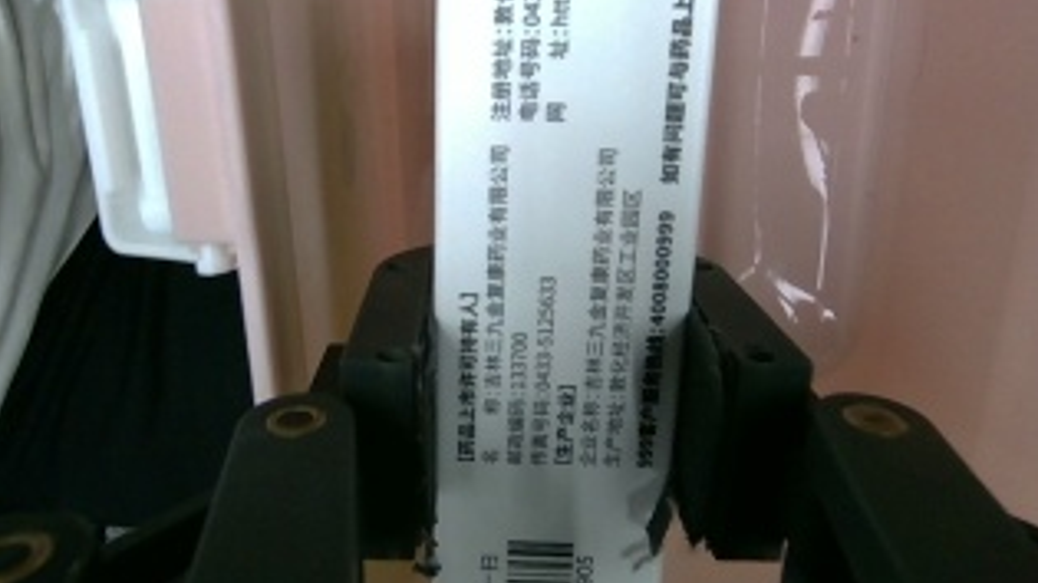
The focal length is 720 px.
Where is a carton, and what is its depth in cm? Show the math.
Position in the image: (575, 113)
Edges: (436, 257), (693, 262)
Span in the image = √((693 - 436)² + (262 - 257)²) = 257 px
Actual span ≈ 2.9 cm
Depth = focal length × actual span / span in the image = 720 × 2.9 / 257 = 8.1 cm
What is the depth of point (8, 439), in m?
0.32
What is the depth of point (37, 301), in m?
0.29
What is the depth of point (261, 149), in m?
0.09
